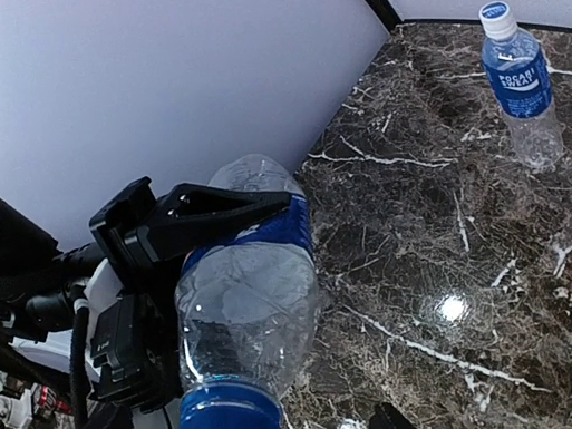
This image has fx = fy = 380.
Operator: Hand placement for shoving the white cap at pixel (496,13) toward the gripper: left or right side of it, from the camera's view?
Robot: right
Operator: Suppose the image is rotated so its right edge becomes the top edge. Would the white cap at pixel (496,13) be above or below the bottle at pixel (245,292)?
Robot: above
